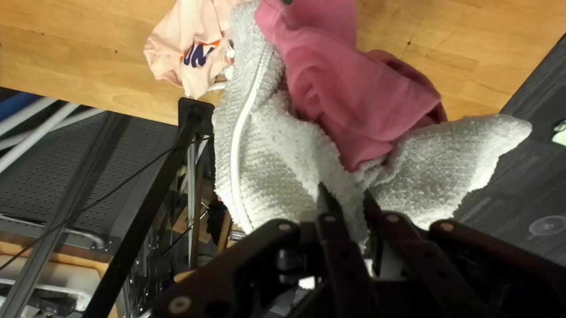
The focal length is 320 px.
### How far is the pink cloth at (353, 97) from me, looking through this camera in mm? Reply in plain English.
The pink cloth at (353, 97) sits about 169 millimeters away.

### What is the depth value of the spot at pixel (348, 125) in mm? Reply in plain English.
It's roughly 168 millimeters from the lens.

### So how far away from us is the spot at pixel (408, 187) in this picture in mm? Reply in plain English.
Estimated at 168 millimeters.

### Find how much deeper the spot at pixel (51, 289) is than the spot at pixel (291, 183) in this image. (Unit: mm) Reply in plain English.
Close to 792 millimeters.

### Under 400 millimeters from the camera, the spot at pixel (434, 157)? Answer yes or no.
yes

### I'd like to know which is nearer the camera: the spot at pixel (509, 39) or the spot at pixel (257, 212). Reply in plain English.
The nearer one is the spot at pixel (257, 212).

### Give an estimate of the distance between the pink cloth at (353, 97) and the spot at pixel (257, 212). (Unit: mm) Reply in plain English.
Best guess: 79 millimeters.

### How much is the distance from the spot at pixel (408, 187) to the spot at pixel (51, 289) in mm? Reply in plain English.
Around 1160 millimeters, point to point.

